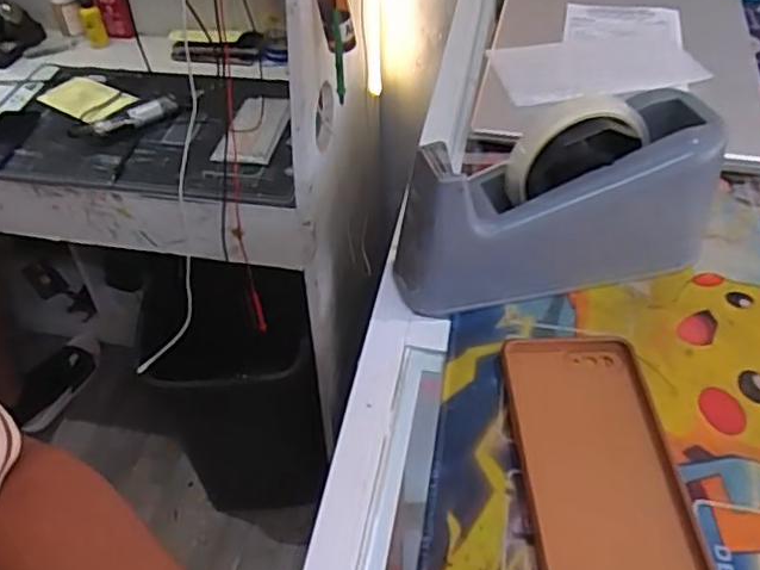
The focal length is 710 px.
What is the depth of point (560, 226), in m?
0.40
